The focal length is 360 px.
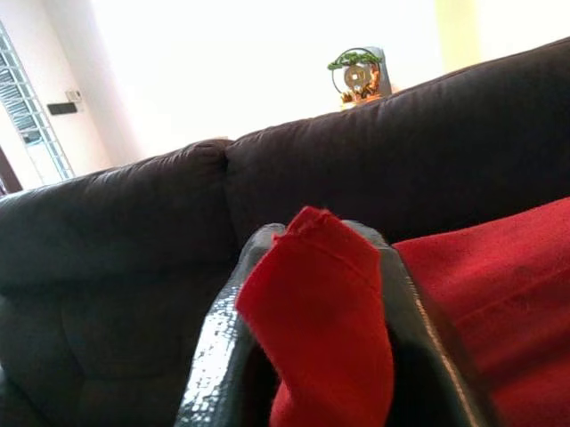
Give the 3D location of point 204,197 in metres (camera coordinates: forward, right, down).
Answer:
(0.601, -0.142, -0.024)

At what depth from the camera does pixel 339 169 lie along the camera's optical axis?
520 millimetres

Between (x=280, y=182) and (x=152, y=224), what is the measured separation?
241 millimetres

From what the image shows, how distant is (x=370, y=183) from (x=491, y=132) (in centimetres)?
16.4

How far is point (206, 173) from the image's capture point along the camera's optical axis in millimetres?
606

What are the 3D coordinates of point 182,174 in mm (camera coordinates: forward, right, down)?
(613, -183, -64)

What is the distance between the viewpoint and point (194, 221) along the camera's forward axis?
0.61m

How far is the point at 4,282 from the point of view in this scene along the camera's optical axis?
74.6 centimetres

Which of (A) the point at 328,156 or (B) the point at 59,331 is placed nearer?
(A) the point at 328,156

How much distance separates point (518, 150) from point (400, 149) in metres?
0.15

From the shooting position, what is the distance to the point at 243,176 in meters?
0.58

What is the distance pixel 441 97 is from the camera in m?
0.48

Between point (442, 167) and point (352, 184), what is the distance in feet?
0.40

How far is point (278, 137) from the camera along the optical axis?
56.7 centimetres

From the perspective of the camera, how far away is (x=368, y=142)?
0.50m

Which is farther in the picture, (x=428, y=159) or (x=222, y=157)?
(x=222, y=157)

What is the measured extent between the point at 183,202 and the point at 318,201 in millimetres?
233

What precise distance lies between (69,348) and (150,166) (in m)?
0.39

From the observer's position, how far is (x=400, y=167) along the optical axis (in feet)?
1.62

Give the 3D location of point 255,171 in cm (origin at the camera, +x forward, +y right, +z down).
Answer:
(57.0, -5.4, -6.5)
